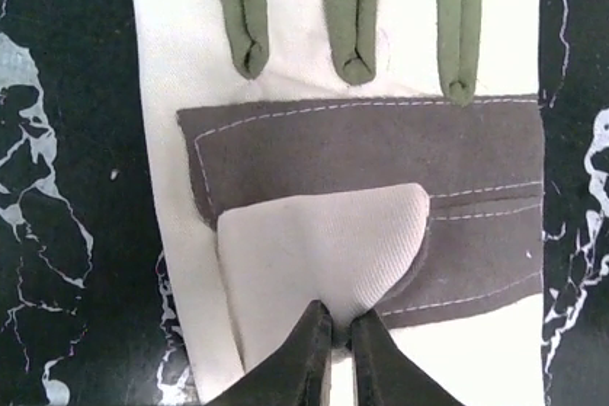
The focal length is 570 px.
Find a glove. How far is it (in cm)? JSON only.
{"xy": [329, 166], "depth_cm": 17.9}
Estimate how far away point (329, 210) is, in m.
0.174
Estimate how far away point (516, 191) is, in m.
0.206
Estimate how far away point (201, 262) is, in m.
0.177
